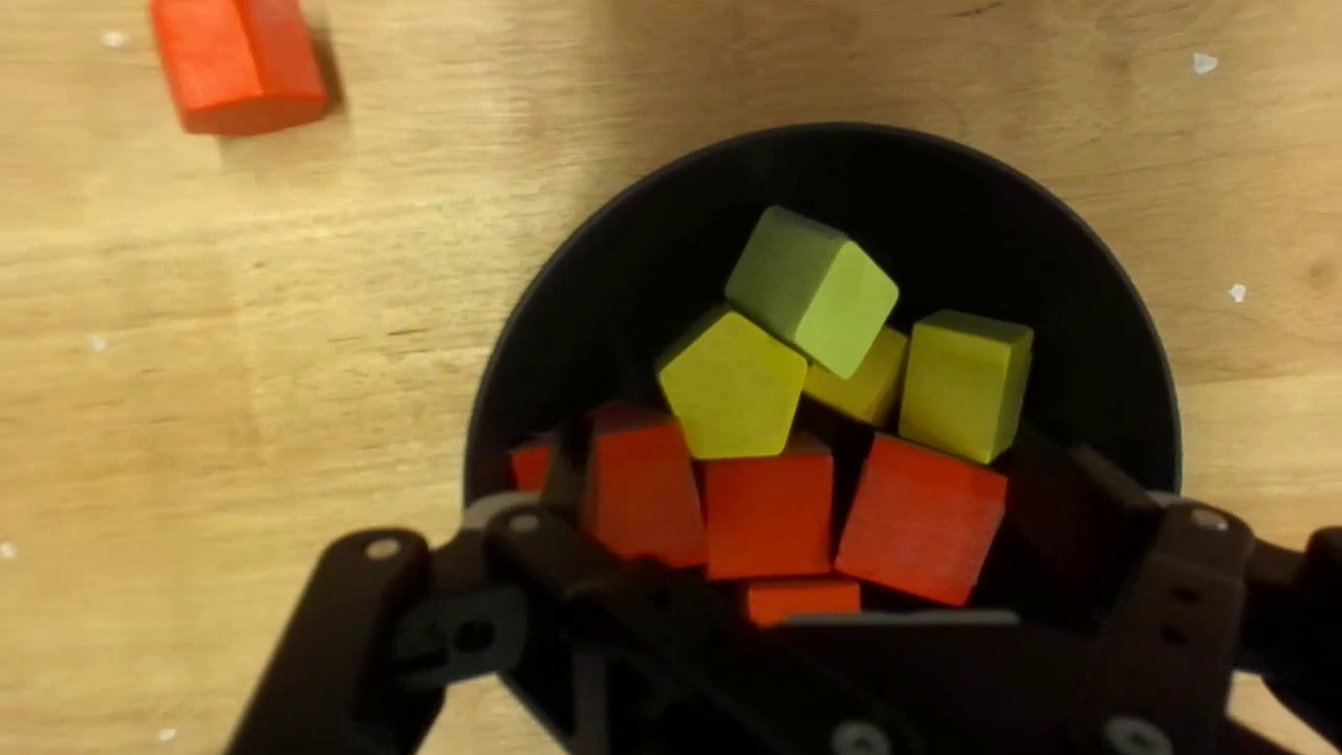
Question: For my lab report, what is the width of the red block located at [929, 501]? A rough figure will do.
Answer: Probably around 4 centimeters.

Question: Can the hand, opened 6 centimeters, get around the five-sided yellow block located at [729, 373]?
Answer: Yes.

Question: Would you mind estimating how wide the green block located at [808, 286] is? A rough figure will do.
Answer: That'd be about 3 centimeters.

